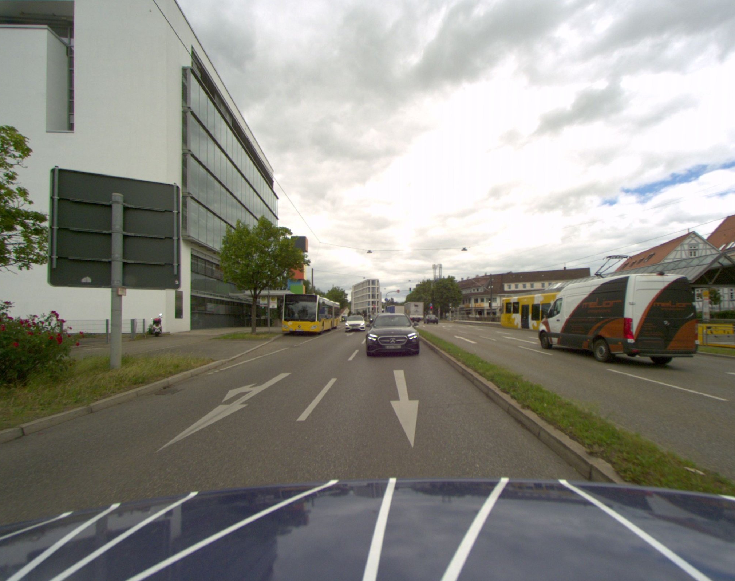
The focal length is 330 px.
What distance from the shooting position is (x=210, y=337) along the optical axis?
21.3 metres

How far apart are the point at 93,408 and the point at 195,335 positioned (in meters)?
17.4

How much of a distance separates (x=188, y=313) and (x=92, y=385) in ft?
66.6

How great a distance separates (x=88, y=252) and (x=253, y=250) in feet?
35.9

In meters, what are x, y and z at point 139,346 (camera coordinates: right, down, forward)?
(-10.46, 2.67, 16.20)

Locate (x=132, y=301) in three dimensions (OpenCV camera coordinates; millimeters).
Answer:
(-15523, 826, 23498)

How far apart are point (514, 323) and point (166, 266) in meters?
30.4

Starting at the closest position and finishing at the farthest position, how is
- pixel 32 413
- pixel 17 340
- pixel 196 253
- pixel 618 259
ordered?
pixel 32 413 < pixel 17 340 < pixel 618 259 < pixel 196 253

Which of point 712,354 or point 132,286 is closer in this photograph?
point 712,354

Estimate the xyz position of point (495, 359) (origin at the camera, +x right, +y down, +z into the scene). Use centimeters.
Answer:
(438, 235, 1078)

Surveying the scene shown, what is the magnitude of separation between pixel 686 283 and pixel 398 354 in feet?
25.6

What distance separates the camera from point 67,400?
648 centimetres

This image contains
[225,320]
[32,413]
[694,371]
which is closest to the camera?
[32,413]

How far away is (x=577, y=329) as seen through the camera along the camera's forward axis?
417 inches

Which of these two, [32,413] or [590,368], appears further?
[590,368]

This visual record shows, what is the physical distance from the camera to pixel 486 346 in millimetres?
14995

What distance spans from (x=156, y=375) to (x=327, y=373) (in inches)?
163

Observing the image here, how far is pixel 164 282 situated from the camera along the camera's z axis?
9897 mm

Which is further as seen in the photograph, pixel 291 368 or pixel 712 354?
pixel 291 368

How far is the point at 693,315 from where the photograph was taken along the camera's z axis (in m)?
7.19

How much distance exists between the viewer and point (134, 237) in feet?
31.8

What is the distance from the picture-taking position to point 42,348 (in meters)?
6.59

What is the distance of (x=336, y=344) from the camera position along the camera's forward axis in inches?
712
